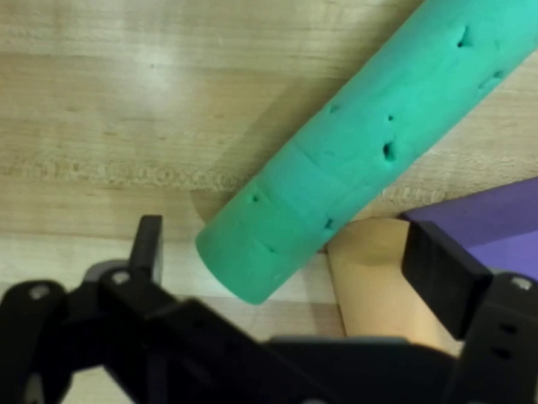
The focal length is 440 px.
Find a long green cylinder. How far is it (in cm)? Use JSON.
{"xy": [497, 8], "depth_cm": 13.0}
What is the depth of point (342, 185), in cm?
15.1
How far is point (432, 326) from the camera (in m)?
0.173
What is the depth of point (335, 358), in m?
0.090
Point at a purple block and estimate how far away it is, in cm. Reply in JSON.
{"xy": [519, 224], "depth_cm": 15.9}
